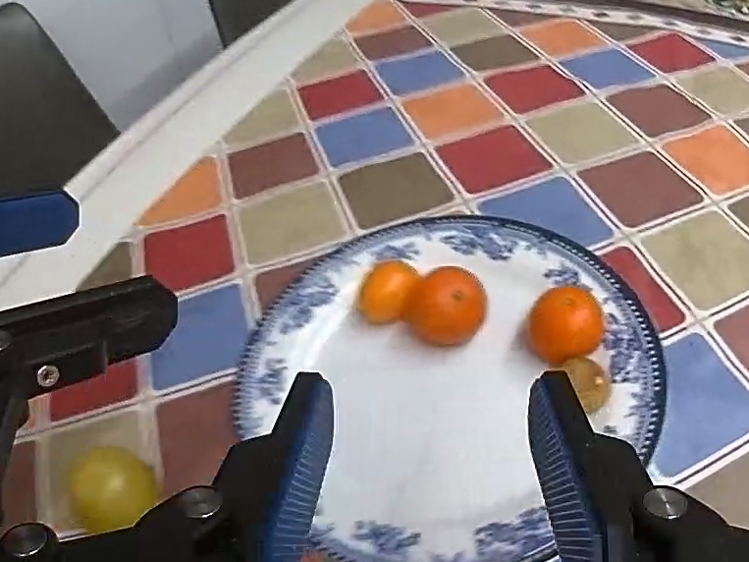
With the camera looking straight north, which compass direction, west or east, leads from the yellowish fruit at (113, 486) toward the smaller orange at (391, 283)?
Answer: east
If someone at the camera is told to take the rightmost of the two, which do they pick, the large orange at (446, 309) or the yellowish fruit at (113, 486)?
Answer: the large orange
